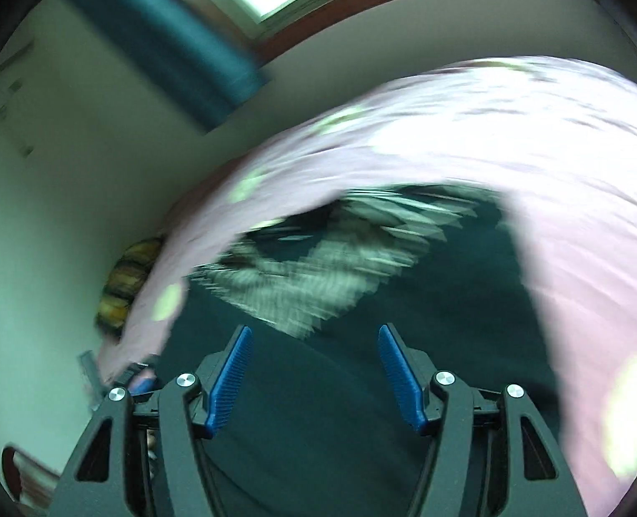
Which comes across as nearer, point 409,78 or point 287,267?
point 287,267

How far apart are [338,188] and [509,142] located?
0.908ft

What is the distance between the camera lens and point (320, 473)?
148 mm

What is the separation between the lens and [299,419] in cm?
19.3

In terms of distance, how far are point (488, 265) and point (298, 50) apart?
2.439 feet

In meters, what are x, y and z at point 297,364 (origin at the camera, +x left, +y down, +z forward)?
(0.021, 0.105, 0.236)

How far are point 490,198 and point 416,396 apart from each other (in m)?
0.247

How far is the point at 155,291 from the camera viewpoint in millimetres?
593

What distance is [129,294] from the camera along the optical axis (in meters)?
0.627

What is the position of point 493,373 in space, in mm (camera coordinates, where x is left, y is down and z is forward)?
(-128, 83, 139)

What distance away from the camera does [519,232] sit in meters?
0.193

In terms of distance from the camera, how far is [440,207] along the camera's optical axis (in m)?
0.247

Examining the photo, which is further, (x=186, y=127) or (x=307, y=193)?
(x=186, y=127)

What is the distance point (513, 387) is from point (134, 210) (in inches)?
53.48

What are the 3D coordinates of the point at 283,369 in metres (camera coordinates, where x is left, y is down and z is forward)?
(0.035, 0.111, 0.237)

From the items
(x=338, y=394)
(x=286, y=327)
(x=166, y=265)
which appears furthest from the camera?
(x=166, y=265)

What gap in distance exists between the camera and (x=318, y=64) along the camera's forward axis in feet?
1.928

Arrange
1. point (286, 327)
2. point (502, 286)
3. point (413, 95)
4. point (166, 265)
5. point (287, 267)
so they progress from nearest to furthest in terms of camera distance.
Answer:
point (502, 286) → point (286, 327) → point (287, 267) → point (413, 95) → point (166, 265)

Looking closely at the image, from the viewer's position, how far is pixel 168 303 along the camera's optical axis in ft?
1.656

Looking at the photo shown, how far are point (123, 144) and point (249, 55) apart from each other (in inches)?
30.40

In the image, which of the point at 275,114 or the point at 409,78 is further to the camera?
the point at 275,114

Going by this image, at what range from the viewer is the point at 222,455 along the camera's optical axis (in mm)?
184

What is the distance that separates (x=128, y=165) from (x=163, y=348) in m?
1.104
